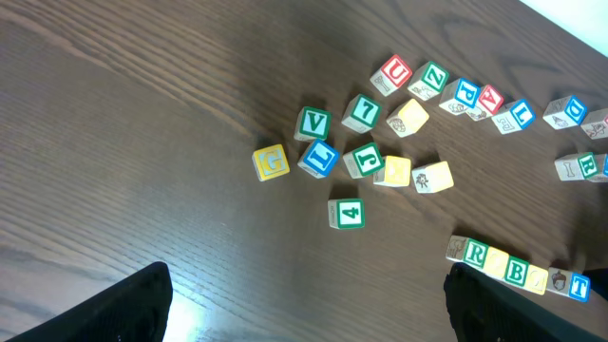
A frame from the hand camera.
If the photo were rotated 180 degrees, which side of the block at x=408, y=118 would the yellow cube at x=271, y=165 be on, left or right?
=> right
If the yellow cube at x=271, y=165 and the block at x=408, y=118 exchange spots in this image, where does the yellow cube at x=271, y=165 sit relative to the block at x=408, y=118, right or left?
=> right
